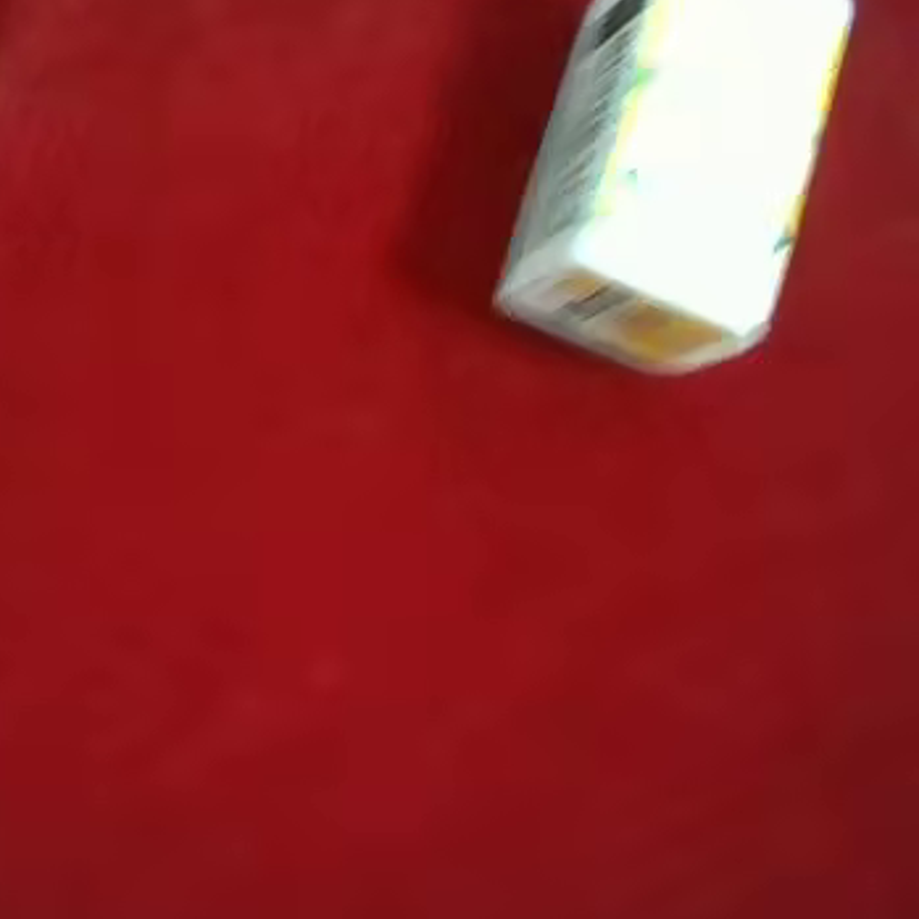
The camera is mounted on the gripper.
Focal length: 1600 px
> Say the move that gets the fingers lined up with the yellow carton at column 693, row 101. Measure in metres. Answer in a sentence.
Aligning the claw with the yellow carton at column 693, row 101 in the gripper frame takes 0.082 m to the right and 0.003 m up.
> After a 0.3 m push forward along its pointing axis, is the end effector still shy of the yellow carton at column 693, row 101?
No
